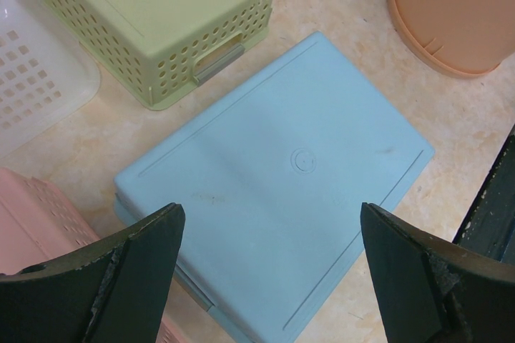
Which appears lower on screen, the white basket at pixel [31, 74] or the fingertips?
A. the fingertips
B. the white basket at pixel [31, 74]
A
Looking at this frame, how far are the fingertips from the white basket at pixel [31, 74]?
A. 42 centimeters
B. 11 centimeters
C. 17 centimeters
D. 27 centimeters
D
